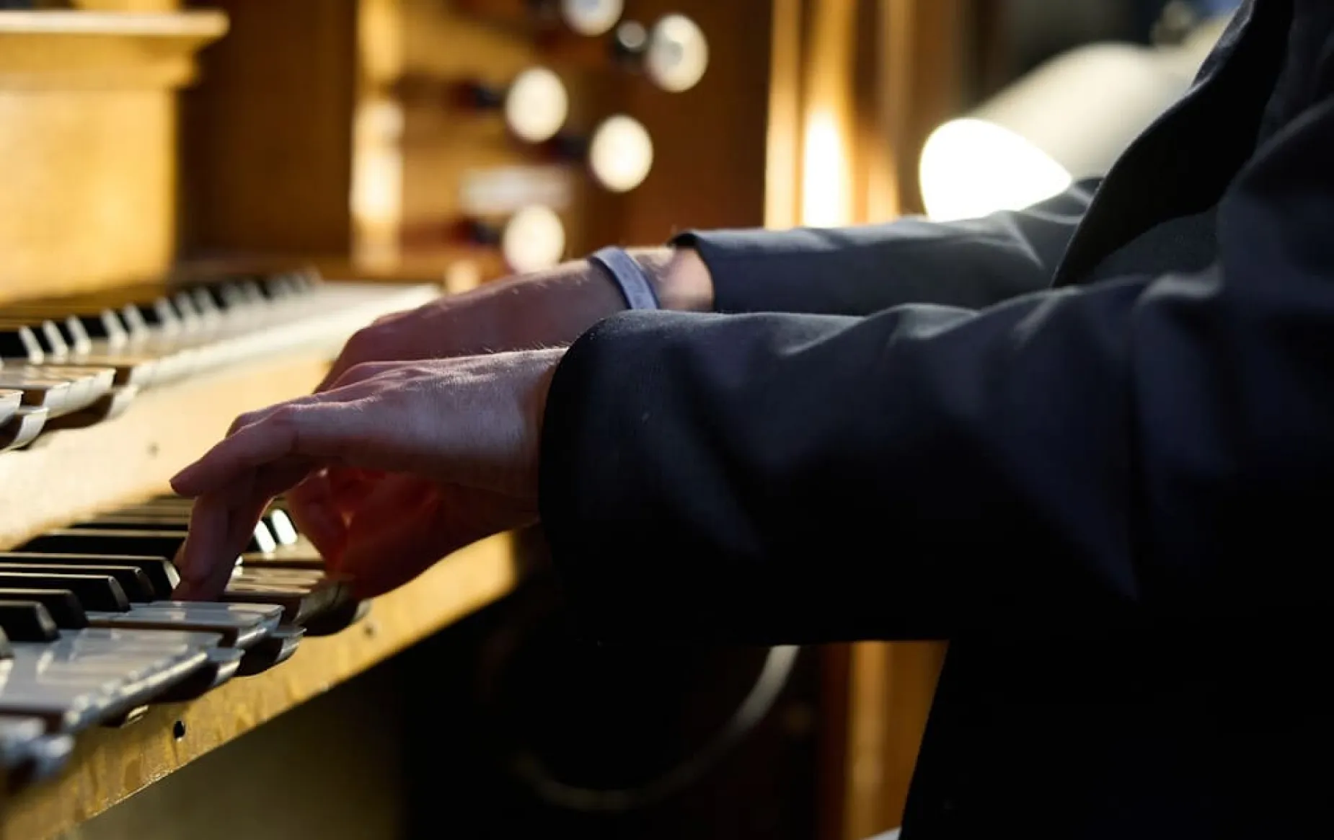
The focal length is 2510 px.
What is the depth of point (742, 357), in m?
1.204
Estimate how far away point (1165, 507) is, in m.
1.126
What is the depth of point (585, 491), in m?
1.200
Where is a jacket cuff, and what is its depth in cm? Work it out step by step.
Pixel: (586, 488)
Opposite edges: (577, 339), (596, 640)
Size in the image = sqrt((596 - 577)**2 + (640 - 339)**2) = 302 px
True size ~ 14.5 cm
Depth = focal length * true size / size in the image = 2510 * 14.5 / 302 = 120.5 cm
